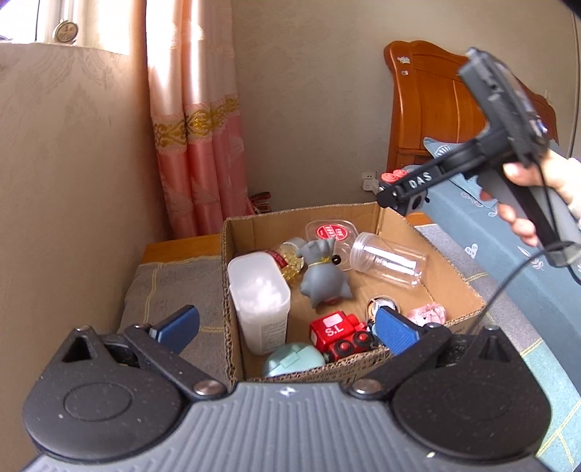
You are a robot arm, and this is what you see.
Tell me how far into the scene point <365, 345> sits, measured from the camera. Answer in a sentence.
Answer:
It's about 9.2 inches away.
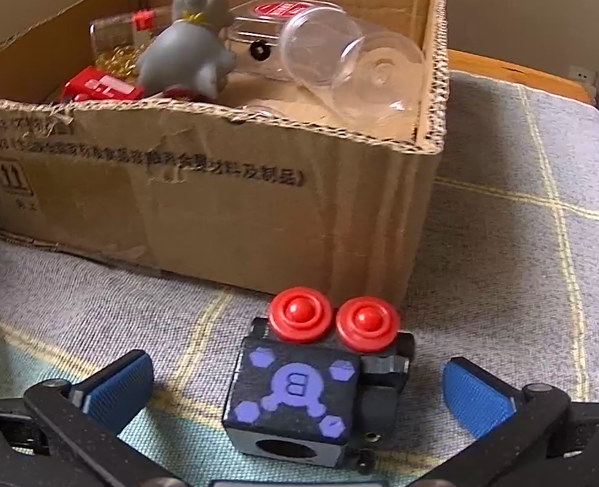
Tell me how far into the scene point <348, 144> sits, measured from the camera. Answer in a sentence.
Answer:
It's about 4.7 inches away.
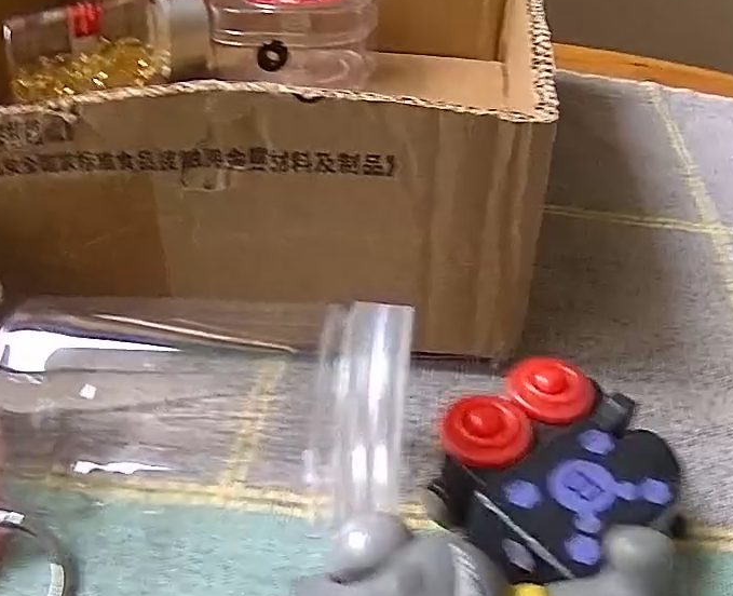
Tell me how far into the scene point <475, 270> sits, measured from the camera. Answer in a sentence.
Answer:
It's about 8.0 inches away.
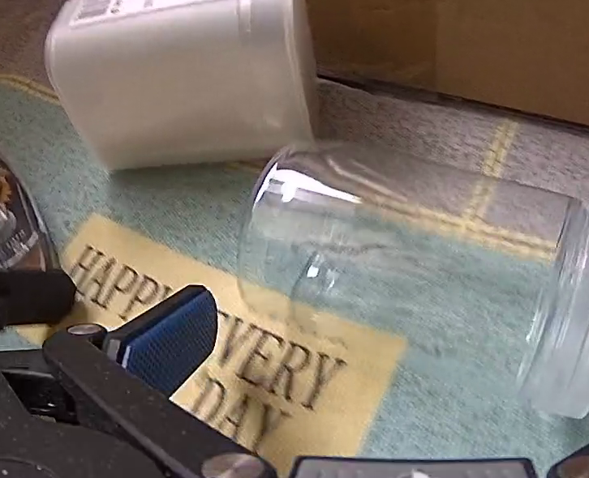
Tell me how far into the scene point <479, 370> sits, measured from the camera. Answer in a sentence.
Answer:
It's about 6.2 inches away.
